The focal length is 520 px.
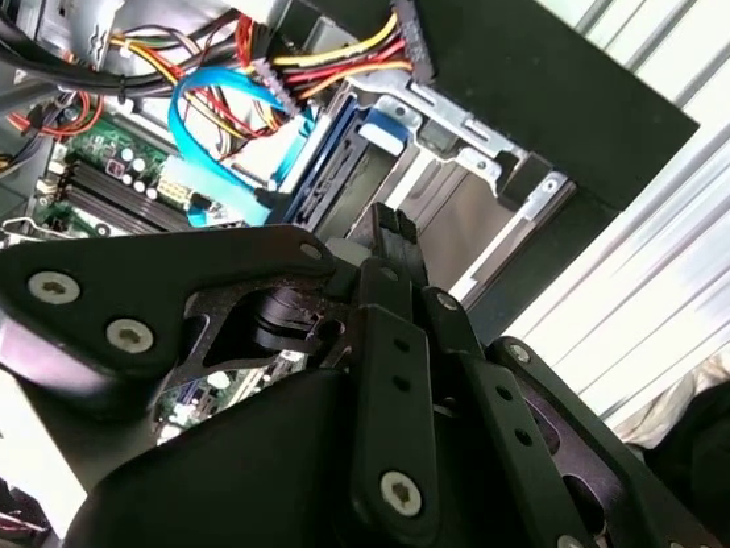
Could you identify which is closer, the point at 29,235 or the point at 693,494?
the point at 29,235

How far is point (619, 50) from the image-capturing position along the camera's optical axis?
31.5 cm

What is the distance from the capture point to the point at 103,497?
0.06m

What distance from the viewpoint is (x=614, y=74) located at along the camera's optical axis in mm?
158

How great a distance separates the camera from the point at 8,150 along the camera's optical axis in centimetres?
35.9

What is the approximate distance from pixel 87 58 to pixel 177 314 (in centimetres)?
26.0

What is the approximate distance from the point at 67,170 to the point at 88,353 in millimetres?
335

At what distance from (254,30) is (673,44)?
26.2cm

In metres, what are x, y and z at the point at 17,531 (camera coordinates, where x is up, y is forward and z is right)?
(-0.171, 0.336, -0.230)

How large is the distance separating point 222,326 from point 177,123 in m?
0.10

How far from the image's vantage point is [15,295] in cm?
6.6

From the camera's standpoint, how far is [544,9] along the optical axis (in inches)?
5.92

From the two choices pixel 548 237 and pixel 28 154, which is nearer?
pixel 548 237

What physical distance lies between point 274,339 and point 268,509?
52 mm

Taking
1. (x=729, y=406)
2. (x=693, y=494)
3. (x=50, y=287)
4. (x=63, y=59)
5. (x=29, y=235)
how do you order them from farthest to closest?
(x=693, y=494)
(x=729, y=406)
(x=29, y=235)
(x=63, y=59)
(x=50, y=287)

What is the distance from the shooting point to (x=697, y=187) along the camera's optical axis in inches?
13.97

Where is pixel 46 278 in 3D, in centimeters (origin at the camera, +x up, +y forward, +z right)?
(-0.1, 7.1, -4.4)

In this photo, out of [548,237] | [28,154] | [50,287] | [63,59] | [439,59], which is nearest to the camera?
[50,287]

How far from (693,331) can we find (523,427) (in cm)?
39.7

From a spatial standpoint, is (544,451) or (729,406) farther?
(729,406)

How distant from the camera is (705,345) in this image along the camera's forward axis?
1.365 feet

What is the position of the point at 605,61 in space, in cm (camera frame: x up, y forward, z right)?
(6.4, 15.6, 7.2)

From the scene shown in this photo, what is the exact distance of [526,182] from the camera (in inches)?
7.17
